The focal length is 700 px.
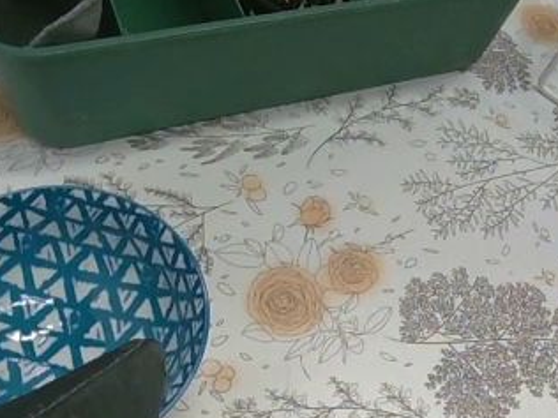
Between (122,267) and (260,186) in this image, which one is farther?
(260,186)

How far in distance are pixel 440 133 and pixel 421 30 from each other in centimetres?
6.5

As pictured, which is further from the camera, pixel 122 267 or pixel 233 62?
pixel 233 62

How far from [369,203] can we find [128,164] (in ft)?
0.433

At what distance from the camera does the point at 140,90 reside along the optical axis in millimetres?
354

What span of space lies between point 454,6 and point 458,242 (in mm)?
129

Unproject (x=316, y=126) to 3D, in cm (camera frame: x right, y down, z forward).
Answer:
(2.3, -4.8, 41.3)

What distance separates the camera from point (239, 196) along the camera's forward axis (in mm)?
383

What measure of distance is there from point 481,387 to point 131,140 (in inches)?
9.00

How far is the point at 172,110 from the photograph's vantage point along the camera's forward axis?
38.1cm

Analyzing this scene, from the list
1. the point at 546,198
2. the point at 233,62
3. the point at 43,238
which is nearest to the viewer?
the point at 43,238

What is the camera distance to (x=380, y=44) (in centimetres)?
39.0

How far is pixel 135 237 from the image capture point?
0.318 metres

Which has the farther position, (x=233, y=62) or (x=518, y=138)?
(x=518, y=138)

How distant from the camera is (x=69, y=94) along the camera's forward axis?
0.340m

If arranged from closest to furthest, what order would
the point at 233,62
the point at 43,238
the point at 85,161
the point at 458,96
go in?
the point at 43,238, the point at 233,62, the point at 85,161, the point at 458,96

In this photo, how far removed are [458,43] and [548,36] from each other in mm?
106

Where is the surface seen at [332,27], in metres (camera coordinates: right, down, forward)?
(0.028, -0.091, 0.358)

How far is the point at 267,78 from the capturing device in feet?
1.258

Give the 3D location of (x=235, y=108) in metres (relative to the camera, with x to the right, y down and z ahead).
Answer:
(-0.023, -0.055, 0.401)

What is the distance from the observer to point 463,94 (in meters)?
0.442

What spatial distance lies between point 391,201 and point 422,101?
0.260ft

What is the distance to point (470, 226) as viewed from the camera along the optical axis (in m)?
0.392
